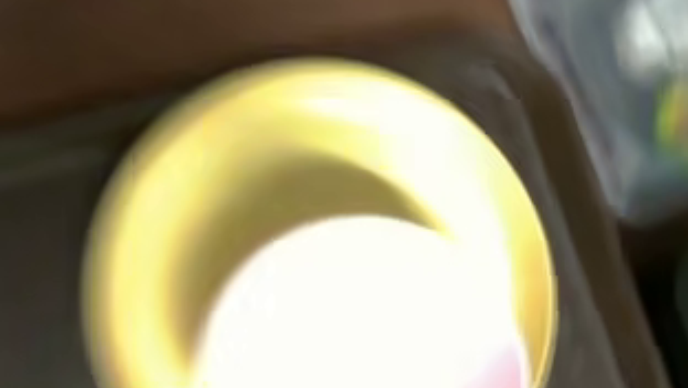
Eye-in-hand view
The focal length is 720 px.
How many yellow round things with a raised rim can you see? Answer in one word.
One
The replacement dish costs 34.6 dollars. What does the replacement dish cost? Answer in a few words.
34.6 dollars
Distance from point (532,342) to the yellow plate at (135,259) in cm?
Straight line: 16.5 centimetres.
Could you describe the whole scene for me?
A blurry close-up shows a round yellow dish with a very bright, washed-out white rounded shape in front of or inside it. It sits over a dark surface with a rounded corner, with brown behind it. Something blurry, greyish and shiny is in the upper right.
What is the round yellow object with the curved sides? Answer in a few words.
A yellow bowl or dish
